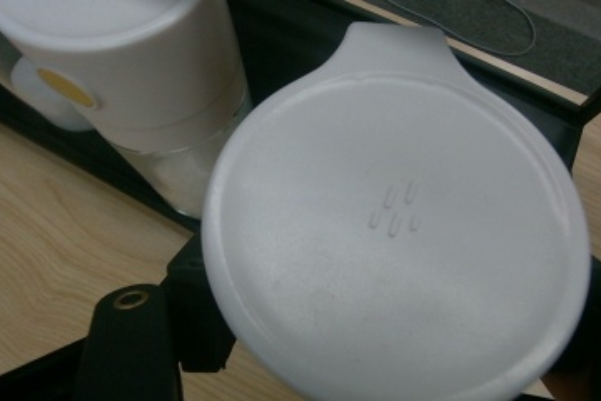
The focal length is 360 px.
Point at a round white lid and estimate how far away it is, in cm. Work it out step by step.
Pixel: (394, 238)
Opposite edges: (202, 235), (586, 235)
Size in pixels = 586 - 202 = 384 px
Physical size ≈ 7.3 cm
Depth = focal length * physical size / size in pixels = 360 * 7.3 / 384 = 6.8 cm
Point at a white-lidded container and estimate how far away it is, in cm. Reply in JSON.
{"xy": [139, 57], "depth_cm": 9.2}
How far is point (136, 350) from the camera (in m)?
0.056
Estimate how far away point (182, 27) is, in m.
0.093
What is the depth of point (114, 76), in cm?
9.4
